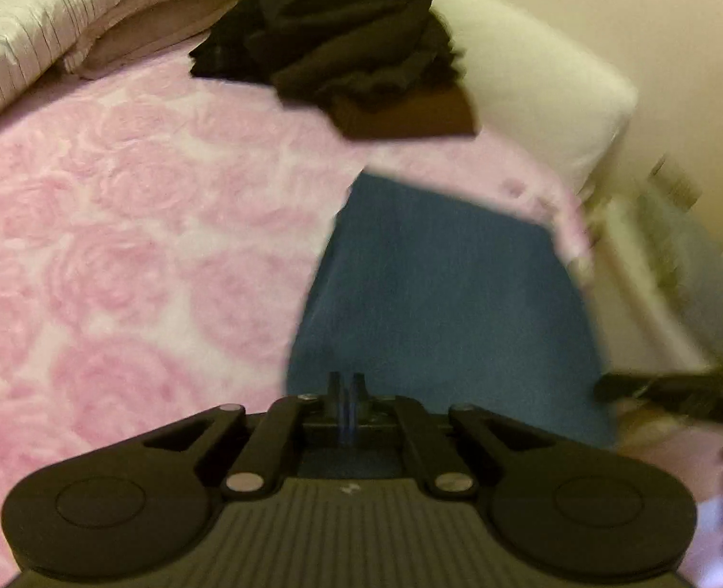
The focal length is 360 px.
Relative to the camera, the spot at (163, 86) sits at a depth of 41.5 centimetres.
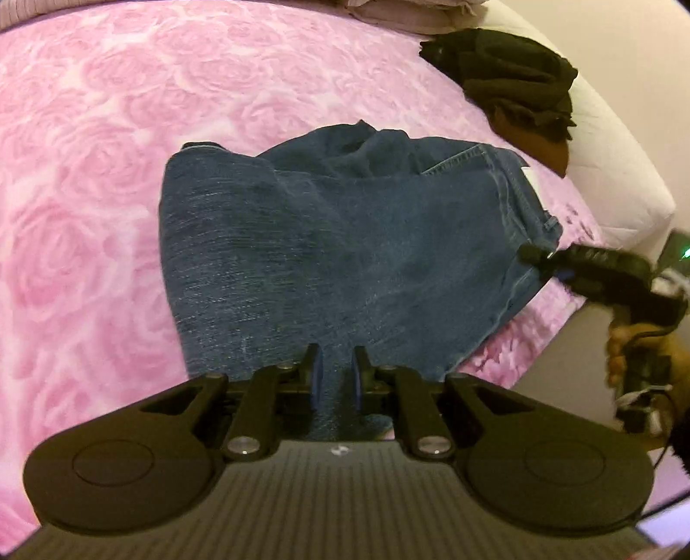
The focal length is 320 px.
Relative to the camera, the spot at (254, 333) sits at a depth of 17.1 centimetres.
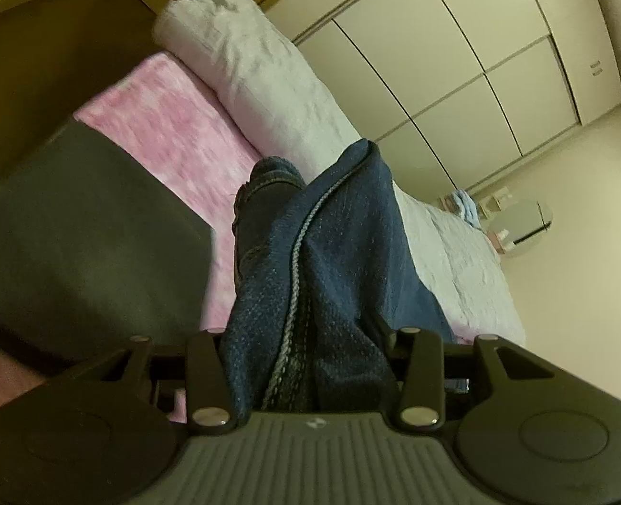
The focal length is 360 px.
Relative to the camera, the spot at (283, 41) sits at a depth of 103.1 centimetres.
